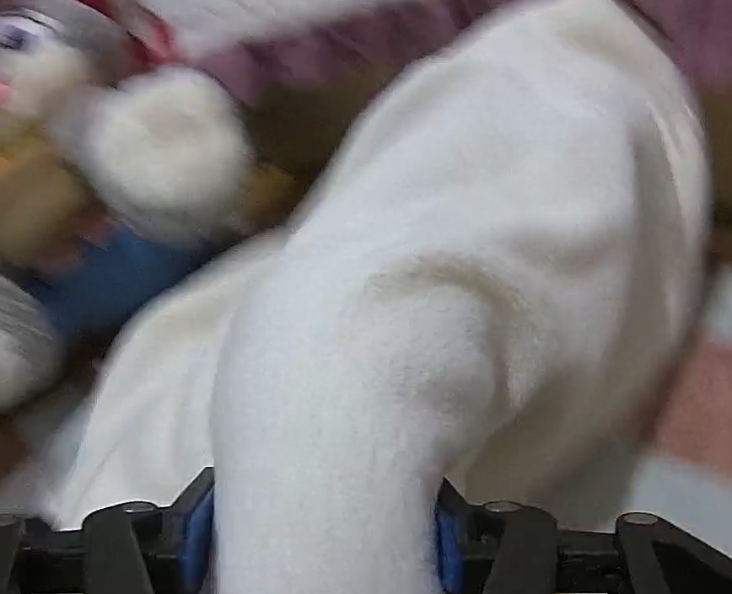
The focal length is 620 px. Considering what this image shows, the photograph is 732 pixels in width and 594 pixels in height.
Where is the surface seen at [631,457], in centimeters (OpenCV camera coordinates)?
(10.3, 6.0, 21.9)

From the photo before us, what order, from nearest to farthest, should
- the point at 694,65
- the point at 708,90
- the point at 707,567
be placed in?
the point at 707,567 < the point at 694,65 < the point at 708,90

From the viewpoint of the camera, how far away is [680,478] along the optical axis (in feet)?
0.663

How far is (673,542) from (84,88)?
1.777 ft

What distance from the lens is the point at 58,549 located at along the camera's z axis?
0.081 m

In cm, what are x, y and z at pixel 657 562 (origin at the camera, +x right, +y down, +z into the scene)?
(4.3, 3.7, 7.7)

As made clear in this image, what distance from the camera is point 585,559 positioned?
0.280 ft

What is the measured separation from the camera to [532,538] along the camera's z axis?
0.086 meters

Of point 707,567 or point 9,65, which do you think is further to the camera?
point 9,65

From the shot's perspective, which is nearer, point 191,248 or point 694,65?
point 694,65

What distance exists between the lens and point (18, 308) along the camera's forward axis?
0.424m

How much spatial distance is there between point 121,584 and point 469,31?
32.9 cm

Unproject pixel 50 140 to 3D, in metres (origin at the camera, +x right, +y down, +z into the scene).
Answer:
(-0.243, -0.126, 0.433)

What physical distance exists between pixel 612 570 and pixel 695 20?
0.197 meters

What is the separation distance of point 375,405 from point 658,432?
0.566 feet

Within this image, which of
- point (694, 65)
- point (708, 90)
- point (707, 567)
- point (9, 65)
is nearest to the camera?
point (707, 567)

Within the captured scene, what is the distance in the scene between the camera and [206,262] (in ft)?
1.786

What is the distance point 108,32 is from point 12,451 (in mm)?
395

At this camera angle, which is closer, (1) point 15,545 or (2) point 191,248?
(1) point 15,545

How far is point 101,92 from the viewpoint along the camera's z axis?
1.560 ft

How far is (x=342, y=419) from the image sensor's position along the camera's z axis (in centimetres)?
9.5

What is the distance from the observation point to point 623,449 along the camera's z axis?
0.732 feet

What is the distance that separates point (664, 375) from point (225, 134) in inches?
13.17
